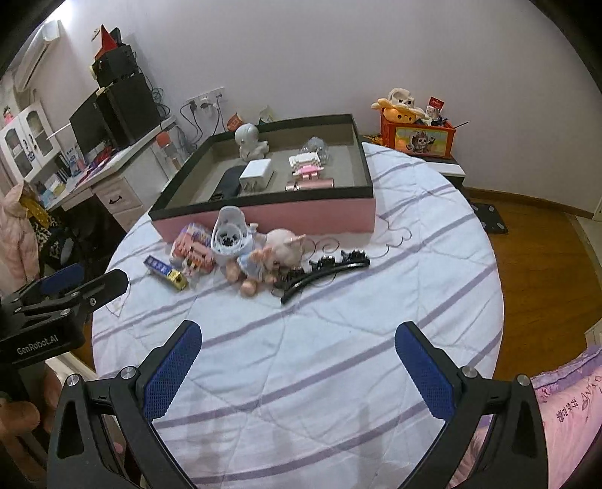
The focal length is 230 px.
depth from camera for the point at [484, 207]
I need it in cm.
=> about 112.3 cm
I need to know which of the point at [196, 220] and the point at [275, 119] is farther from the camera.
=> the point at [275, 119]
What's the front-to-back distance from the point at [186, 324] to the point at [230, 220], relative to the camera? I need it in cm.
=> about 13.6 cm
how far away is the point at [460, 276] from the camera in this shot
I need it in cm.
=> about 18.7 cm
